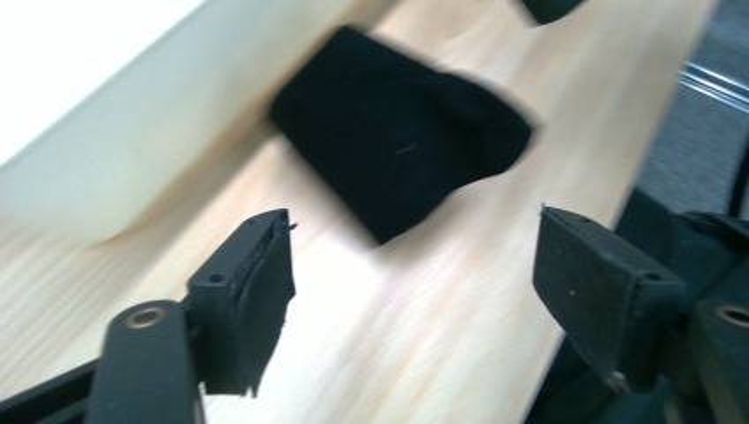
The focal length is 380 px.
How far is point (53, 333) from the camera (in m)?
0.17
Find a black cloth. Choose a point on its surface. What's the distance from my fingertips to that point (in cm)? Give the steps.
Where the fingertips would meet: at (407, 237), depth ≈ 11.4 cm
Black cloth: at (398, 129), depth ≈ 16.9 cm
Ahead = object depth − fingertip depth = 16.9 − 11.4 = 5.5 cm
Right of the fingertips ≈ 0.1 cm
Down from the fingertips ≈ -4.4 cm
Distance = √(ahead² + right² + down²) = √(5.5² + 0.1² + (-4.4)²) = 7.0 cm
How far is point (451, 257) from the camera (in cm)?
19.0
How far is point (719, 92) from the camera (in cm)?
93.9
